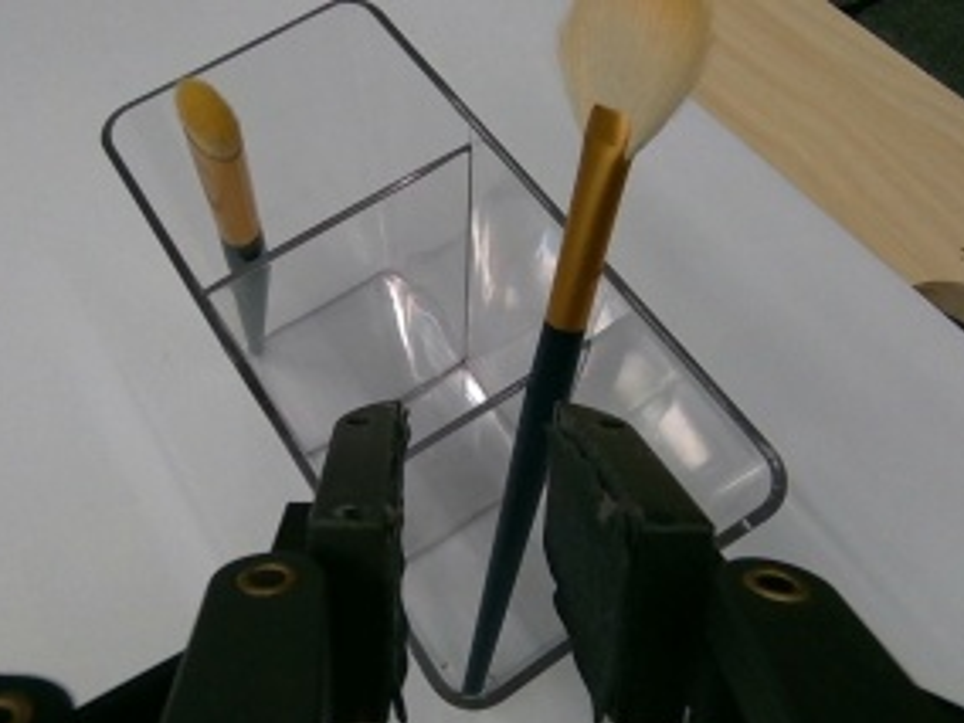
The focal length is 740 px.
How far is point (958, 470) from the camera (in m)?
0.209
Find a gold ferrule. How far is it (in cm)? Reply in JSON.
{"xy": [602, 178], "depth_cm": 10.7}
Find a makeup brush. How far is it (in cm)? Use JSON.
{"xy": [629, 66], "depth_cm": 10.3}
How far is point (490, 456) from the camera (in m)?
0.215
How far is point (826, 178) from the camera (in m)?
0.278
